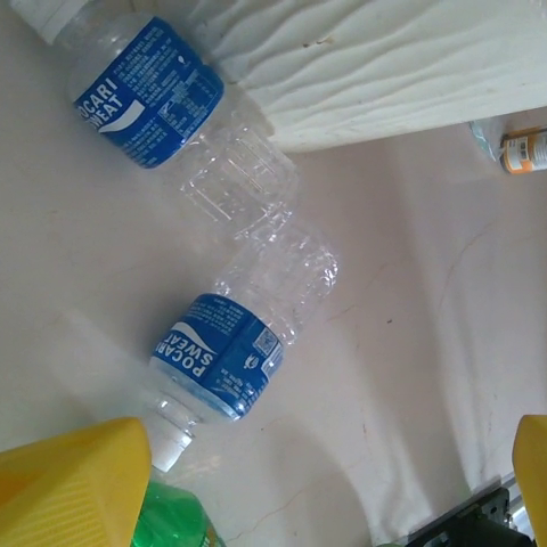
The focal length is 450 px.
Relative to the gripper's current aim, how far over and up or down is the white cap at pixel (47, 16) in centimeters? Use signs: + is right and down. [-12.7, -9.0]
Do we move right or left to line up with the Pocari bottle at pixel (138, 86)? left
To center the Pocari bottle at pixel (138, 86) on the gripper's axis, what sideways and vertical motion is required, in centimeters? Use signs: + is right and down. [-8.7, -6.1]
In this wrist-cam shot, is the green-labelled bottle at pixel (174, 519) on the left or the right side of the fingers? left
